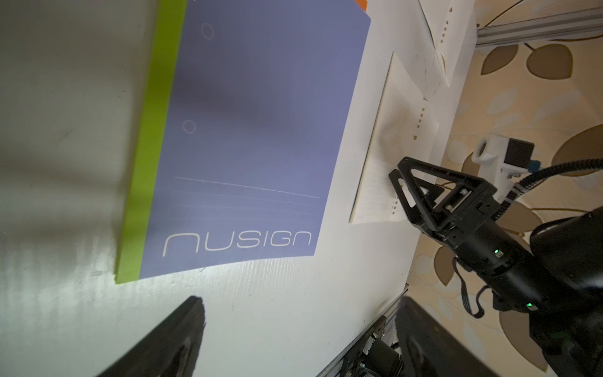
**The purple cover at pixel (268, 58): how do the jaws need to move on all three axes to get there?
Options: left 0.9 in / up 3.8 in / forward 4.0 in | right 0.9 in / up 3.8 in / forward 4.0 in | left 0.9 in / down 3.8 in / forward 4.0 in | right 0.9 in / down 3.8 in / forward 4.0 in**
left 0.9 in / up 3.8 in / forward 4.0 in

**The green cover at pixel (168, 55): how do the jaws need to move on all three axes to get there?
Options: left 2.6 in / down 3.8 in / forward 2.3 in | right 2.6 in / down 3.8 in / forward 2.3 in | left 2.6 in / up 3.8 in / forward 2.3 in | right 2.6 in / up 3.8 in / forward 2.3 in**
left 2.6 in / up 3.8 in / forward 2.3 in

